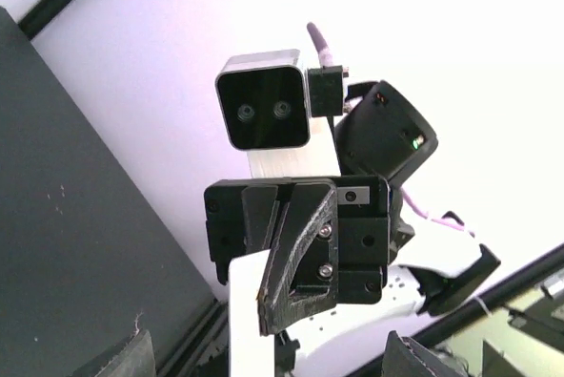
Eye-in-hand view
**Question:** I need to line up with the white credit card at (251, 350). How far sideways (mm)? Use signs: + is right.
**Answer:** -6

